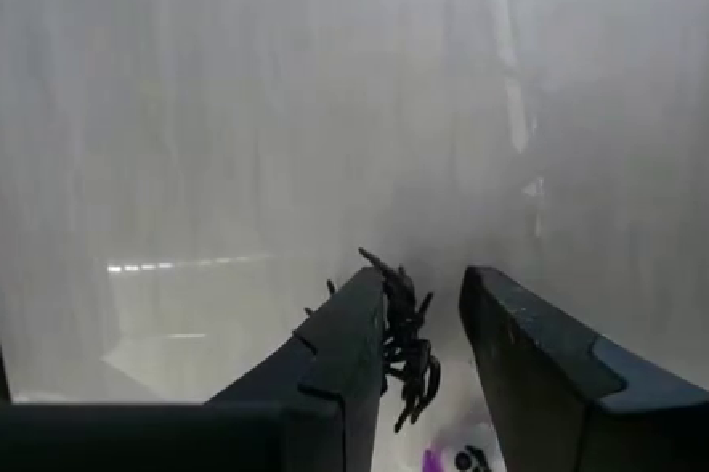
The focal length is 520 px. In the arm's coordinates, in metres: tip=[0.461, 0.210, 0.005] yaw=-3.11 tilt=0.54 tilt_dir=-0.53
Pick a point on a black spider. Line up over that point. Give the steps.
Black spider: at (405, 344)
Spot straight below the gripper: (441, 297)
Gap right in the picture ≈ -0.003 m
Gap up in the picture ≈ -0.008 m
Picture right, in the arm's axes = (cos(yaw), sin(yaw)) = (cos(-3.11), sin(-3.11)) = (-1.000, -0.032)
Picture up, in the arm's axes = (-sin(yaw), cos(yaw)) = (0.032, -1.000)
Move = gap right * picture right + gap up * picture up = -0.003 * (-1.000, -0.032) + (-0.008) * (0.032, -1.000) = (0.003, 0.008) m
Target = tip + move = (0.461, 0.210) + (0.003, 0.008) = (0.464, 0.218) m
Distance to move = sqrt(0.003^2 + 0.008^2) = 0.009 m
Lined up to begin with (within 0.02 m)? 0.009 < 0.02, so yes
